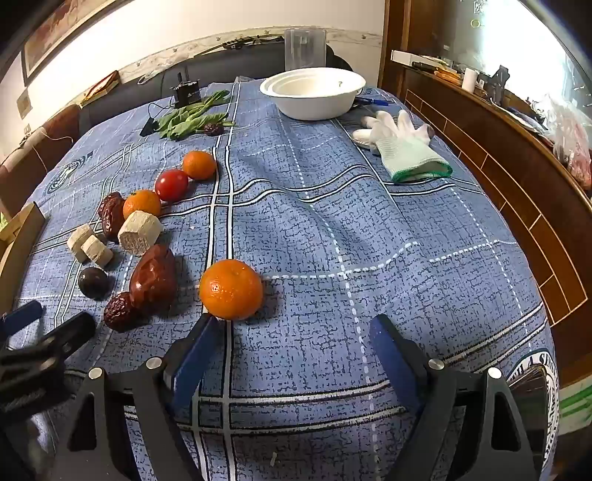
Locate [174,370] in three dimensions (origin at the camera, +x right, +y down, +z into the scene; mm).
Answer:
(-41, 40, 64)

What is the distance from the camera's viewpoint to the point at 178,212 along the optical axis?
0.568 feet

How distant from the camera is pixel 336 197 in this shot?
170 millimetres

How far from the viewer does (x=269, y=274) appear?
0.14 meters

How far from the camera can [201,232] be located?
6.25 inches

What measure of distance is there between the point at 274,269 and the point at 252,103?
34.9 centimetres

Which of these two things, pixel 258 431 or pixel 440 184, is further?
pixel 440 184

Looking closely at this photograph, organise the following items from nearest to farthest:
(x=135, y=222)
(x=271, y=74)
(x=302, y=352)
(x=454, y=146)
(x=302, y=352) → (x=135, y=222) → (x=454, y=146) → (x=271, y=74)

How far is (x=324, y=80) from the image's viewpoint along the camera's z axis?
0.949 ft

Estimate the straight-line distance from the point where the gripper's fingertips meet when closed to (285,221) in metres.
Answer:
0.07

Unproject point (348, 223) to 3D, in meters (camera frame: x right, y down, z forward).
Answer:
(0.039, -0.022, 0.154)

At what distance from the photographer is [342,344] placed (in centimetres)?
11.1

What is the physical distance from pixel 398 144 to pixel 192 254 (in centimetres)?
22.0

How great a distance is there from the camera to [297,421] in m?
0.09

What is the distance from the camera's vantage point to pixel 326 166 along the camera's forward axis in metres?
0.20

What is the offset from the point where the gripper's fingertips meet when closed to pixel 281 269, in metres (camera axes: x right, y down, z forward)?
(-0.008, -0.028, 0.009)

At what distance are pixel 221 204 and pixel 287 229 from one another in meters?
0.06

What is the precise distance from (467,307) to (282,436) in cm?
13.3

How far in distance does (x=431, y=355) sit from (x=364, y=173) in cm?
14.1

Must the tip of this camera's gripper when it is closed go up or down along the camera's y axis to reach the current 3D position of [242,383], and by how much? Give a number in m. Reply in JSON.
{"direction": "down", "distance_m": 0.026}

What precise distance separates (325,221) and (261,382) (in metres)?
0.11

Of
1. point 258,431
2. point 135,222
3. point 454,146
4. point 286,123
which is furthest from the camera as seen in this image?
point 454,146

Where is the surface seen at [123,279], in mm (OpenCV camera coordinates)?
(-127, 18, 135)

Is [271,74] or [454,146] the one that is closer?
[454,146]

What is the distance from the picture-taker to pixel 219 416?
0.274ft

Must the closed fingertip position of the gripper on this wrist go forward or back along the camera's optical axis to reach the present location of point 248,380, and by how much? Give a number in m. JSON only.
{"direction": "back", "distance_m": 0.032}

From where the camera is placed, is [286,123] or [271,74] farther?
[271,74]
